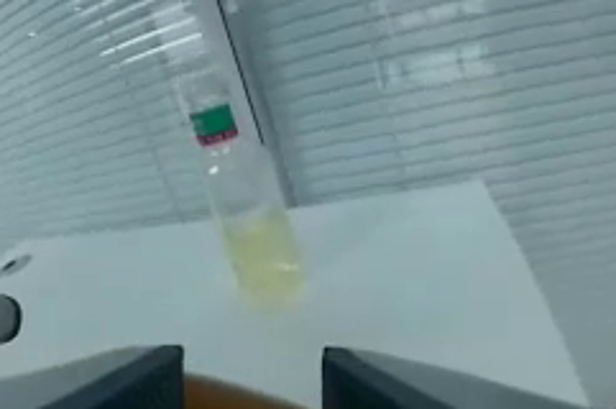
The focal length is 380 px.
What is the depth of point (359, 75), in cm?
44.3
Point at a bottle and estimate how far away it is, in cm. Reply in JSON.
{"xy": [249, 210], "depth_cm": 31.2}
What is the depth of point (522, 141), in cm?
41.3
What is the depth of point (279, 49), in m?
0.456
